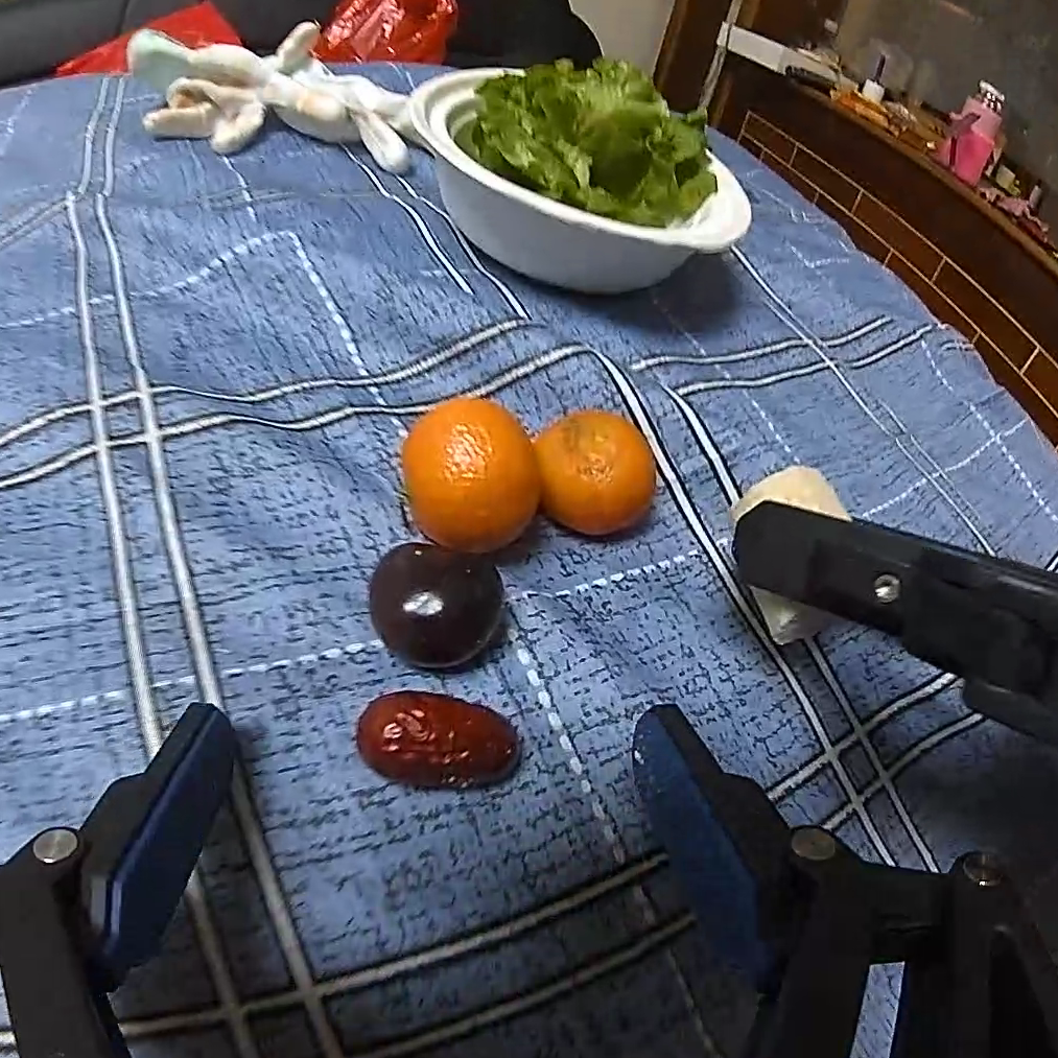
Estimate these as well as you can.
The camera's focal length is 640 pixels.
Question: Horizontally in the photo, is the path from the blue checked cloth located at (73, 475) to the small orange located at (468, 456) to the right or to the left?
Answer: Right.

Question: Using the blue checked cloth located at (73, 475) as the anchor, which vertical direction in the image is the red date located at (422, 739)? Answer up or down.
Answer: Down.

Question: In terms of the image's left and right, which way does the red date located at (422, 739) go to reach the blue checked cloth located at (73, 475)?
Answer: Left.

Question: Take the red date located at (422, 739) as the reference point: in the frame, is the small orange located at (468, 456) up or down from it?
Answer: Up.

